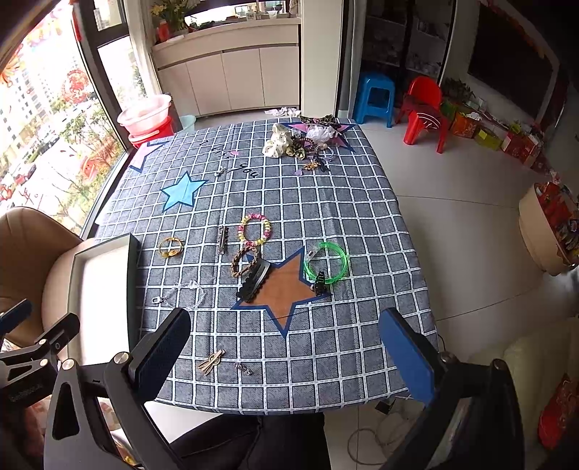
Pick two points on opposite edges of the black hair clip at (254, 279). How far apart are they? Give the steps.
Real span: about 7.9 cm
Edge pixels: (242, 299), (266, 261)
Span in pixels = sqrt((266 - 242)^2 + (299 - 261)^2) = 45 px
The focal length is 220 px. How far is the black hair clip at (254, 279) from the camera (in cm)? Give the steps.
Depth = focal length * real span / span in pixels = 220 * 7.9 / 45 = 38.6 cm
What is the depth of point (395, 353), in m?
0.086
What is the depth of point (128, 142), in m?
1.261
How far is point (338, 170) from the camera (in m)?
0.516
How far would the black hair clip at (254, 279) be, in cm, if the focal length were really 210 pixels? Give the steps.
Depth = focal length * real span / span in pixels = 210 * 7.9 / 45 = 36.9 cm
